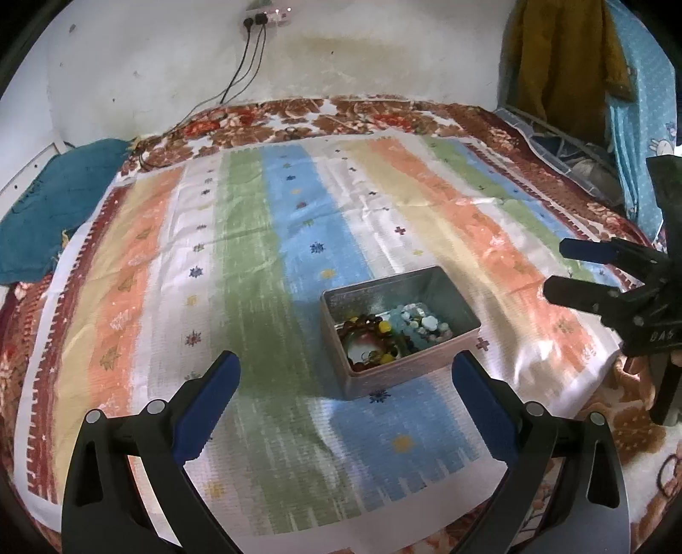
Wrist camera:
In camera coordinates, the spot at pixel 518,180 has a depth of 68 centimetres.
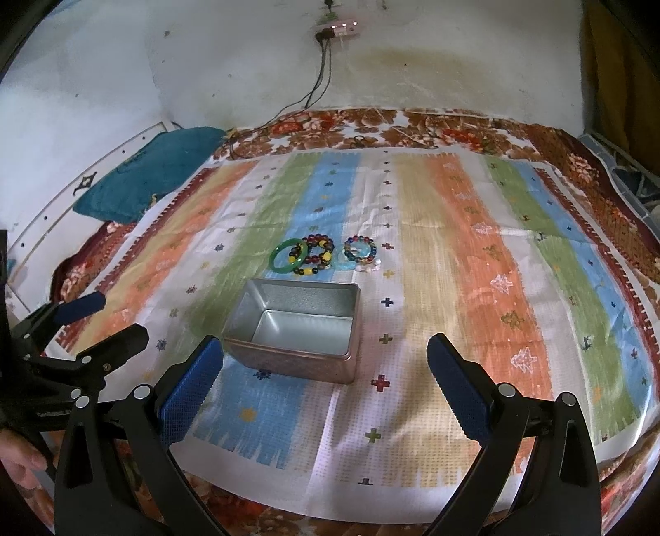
In camera coordinates, the spot at pixel 449,427 has a depth of 20 centimetres.
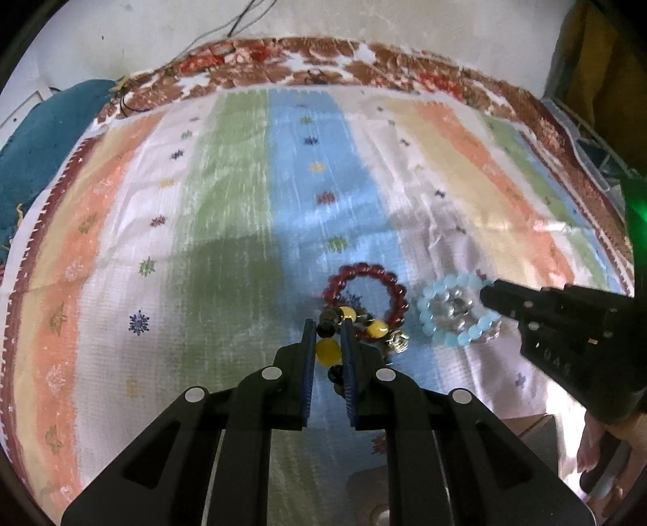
In camera coordinates, the spot at pixel 352,326 has a depth of 12 centimetres.
